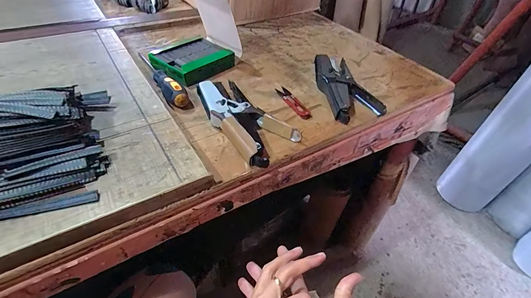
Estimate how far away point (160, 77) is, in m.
0.492
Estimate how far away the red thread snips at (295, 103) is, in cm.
50.9
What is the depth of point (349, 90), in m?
0.519
